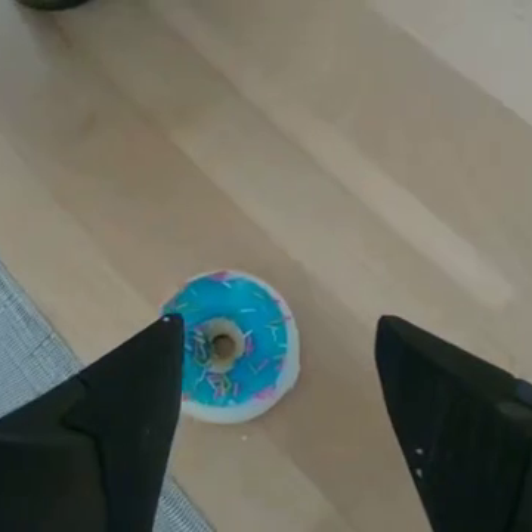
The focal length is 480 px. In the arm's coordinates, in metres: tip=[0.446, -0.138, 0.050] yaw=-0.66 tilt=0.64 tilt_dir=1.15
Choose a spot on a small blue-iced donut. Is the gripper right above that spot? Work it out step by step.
Small blue-iced donut: at (226, 356)
Going straight down, the gripper lands at: (299, 363)
Gap right in the image ≈ -0.023 m
Gap up in the image ≈ 0.001 m
Image right, in the arm's axes = (cos(yaw), sin(yaw)) = (cos(-0.66), sin(-0.66)) = (0.790, -0.613)
Image up, in the arm's axes = (-sin(yaw), cos(yaw)) = (0.613, 0.790)
Move = gap right × image right + gap up × image up = -0.023 × (0.790, -0.613) + 0.001 × (0.613, 0.790) = (-0.018, 0.015) m
Target = tip + move = (0.446, -0.138) + (-0.018, 0.015) = (0.428, -0.123) m
Distance to move = √((-0.018)² + 0.015²) = 0.023 m
Lined up (within 0.02 m)? 0.023 ≥ 0.02, so no
